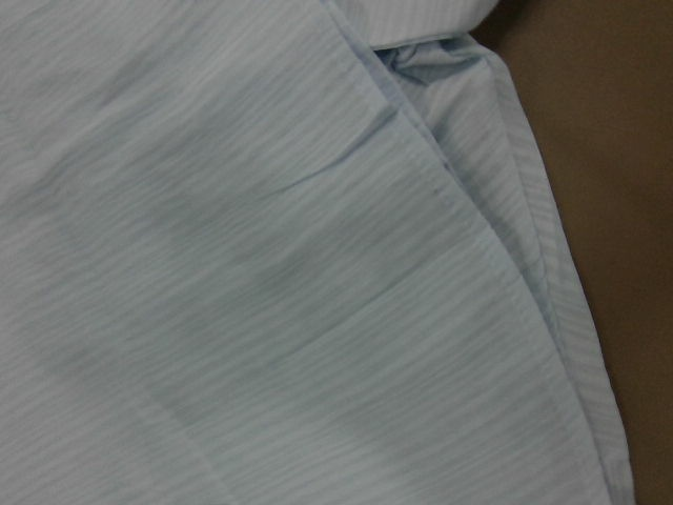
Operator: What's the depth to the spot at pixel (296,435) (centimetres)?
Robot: Approximately 20 centimetres
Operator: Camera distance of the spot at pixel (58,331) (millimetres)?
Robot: Approximately 225 millimetres
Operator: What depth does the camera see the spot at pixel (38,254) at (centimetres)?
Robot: Approximately 24 centimetres
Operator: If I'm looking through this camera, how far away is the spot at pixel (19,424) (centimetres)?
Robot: Approximately 23 centimetres
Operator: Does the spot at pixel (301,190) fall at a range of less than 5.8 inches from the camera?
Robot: Nope
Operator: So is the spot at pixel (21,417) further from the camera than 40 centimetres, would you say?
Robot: Nope
